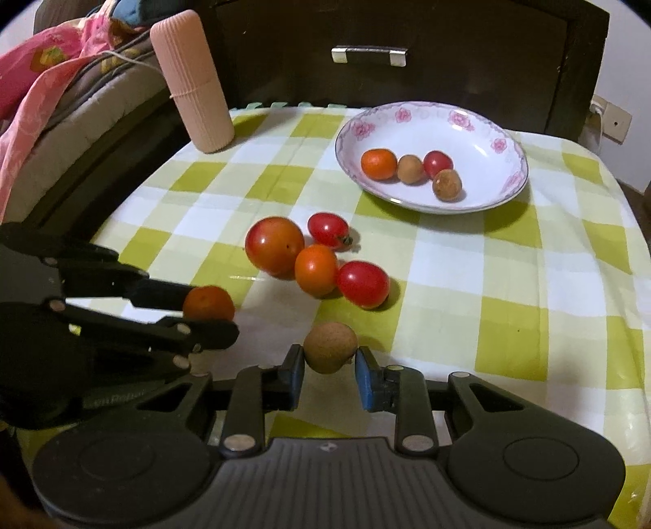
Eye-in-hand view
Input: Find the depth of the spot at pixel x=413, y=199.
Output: It's roughly 247mm from the lens.
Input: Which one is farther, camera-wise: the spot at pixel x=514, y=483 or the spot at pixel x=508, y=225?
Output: Farther: the spot at pixel x=508, y=225
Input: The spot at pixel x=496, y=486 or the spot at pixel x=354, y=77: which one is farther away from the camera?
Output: the spot at pixel x=354, y=77
